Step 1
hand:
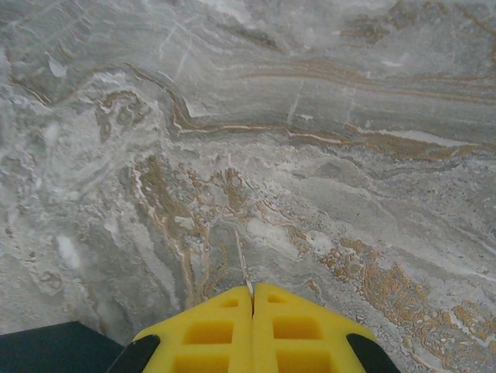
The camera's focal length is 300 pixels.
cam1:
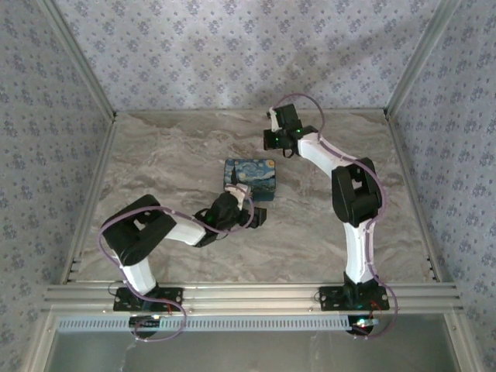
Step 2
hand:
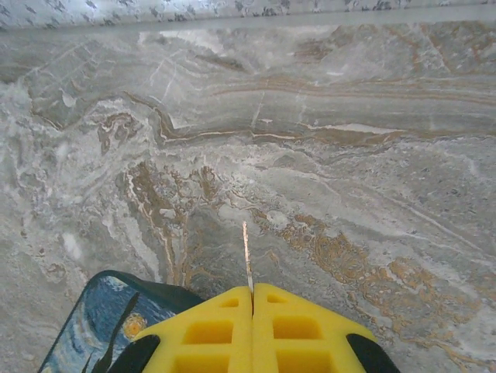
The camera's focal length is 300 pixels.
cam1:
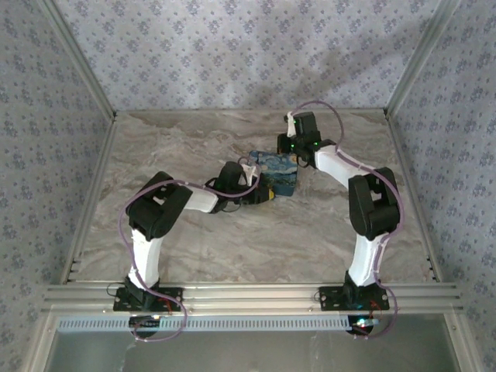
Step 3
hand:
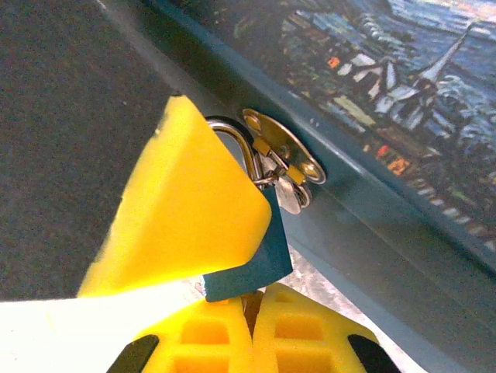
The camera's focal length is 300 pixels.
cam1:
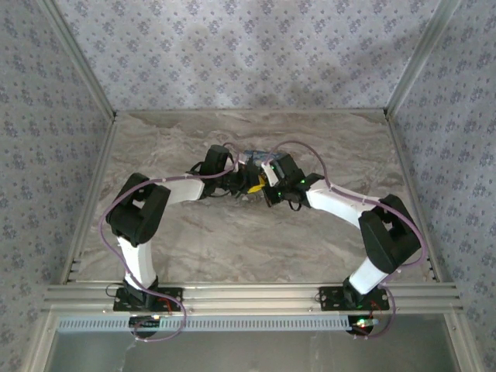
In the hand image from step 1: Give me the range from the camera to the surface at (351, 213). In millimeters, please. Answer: 192 millimetres
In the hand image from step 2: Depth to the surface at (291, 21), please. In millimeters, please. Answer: 299 millimetres
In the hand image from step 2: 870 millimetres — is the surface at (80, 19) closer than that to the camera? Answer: yes
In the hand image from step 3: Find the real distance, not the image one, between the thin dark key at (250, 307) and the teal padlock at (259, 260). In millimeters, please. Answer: 13 millimetres
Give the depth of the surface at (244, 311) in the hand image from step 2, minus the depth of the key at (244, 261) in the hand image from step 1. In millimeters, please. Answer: -124 millimetres
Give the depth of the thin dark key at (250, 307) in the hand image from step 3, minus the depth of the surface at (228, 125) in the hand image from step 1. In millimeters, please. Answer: -153 millimetres
